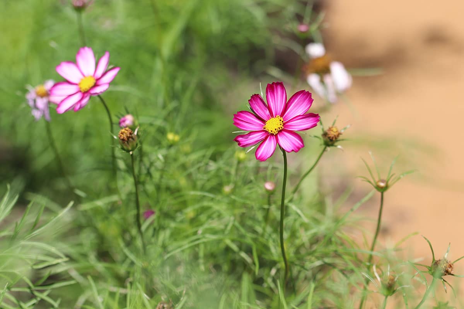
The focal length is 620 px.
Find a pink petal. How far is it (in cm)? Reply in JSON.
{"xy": [302, 122], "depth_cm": 43.6}
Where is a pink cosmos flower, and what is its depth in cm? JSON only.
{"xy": [275, 121], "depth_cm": 44.9}
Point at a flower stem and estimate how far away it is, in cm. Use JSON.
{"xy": [283, 214], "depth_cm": 46.8}
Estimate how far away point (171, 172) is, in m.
0.682
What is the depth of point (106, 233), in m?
0.693
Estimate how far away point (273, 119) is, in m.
0.450
